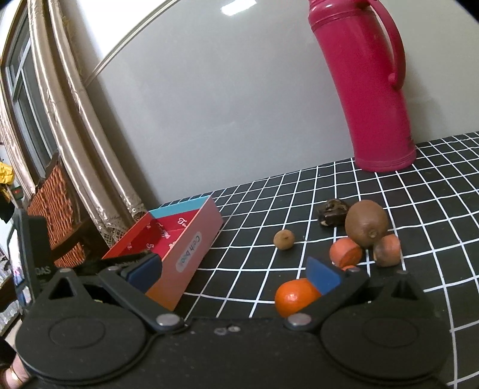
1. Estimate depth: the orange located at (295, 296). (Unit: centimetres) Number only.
16.7
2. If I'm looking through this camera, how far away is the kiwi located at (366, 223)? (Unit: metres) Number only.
0.198
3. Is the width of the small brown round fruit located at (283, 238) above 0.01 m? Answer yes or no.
Yes
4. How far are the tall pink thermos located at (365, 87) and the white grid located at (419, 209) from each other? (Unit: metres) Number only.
0.205
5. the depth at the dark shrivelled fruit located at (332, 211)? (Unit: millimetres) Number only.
265
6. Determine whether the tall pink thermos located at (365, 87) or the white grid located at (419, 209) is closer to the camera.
white grid
